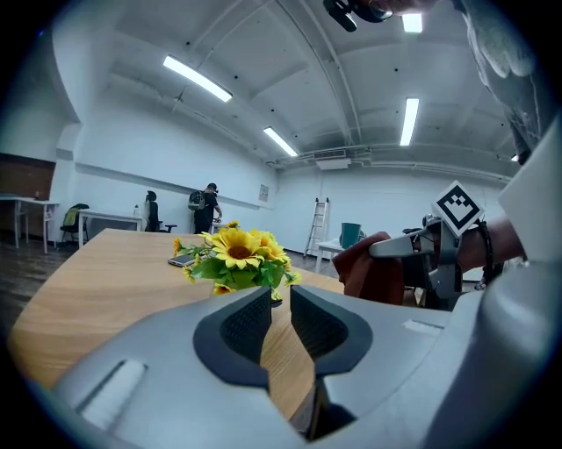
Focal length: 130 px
What distance is there between the surface at column 370, row 116 and the surface at column 171, row 186, in feet? No need to be exact. Answer in JSON. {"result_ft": 15}
The surface at column 344, row 191 vs the surface at column 383, row 130: is the first one nearer the camera? Answer in JSON. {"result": false}
Of the surface at column 370, row 116 and the surface at column 386, row 227, which has the smaller depth? Answer in JSON. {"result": "surface at column 370, row 116"}
Between the surface at column 355, row 171 and the surface at column 308, row 192, which is nearer the lens? Answer in JSON. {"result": "surface at column 355, row 171"}
Please report the distance between the lens and the surface at column 171, row 186. Give it in feet. No need to be exact. Answer in JSON. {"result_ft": 8}
